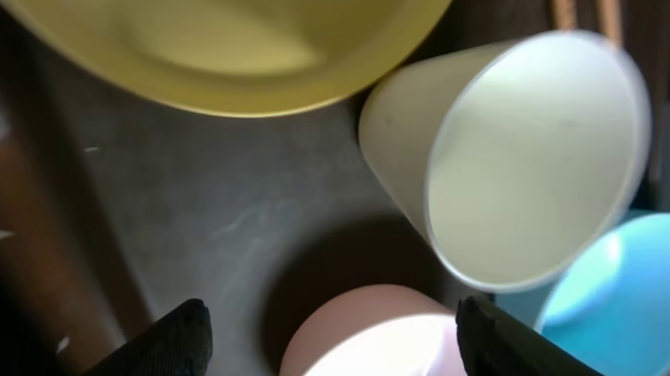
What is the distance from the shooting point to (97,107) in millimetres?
148

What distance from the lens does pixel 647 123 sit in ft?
0.734

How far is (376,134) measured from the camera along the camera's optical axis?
14.8 cm

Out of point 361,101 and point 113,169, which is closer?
point 113,169

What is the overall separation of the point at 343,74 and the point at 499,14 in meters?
0.086

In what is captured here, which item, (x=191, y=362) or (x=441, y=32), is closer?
(x=191, y=362)

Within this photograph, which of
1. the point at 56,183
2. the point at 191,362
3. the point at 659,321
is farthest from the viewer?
the point at 659,321

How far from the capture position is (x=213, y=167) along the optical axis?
0.167 m

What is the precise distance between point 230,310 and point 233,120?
3.65 inches

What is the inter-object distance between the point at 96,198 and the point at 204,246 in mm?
48

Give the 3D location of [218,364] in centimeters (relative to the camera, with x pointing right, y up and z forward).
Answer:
(-5.9, -9.0, 19.7)

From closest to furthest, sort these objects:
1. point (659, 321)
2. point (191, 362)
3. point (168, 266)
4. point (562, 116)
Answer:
point (191, 362), point (562, 116), point (168, 266), point (659, 321)

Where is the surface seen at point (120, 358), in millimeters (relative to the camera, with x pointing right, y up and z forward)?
(-37, -30, 67)

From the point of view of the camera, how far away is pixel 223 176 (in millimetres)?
170

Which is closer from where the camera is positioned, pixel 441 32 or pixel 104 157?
pixel 104 157

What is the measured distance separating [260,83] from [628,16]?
195mm

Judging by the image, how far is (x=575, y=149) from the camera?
13.0 centimetres

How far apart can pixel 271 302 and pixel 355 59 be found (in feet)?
0.402

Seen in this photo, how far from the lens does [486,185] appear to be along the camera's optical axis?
16.4 centimetres

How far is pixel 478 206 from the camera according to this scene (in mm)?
161

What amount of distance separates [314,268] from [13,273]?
128 millimetres

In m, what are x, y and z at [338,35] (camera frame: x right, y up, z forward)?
(0.001, 0.064, 0.162)

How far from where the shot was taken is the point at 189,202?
0.169 meters
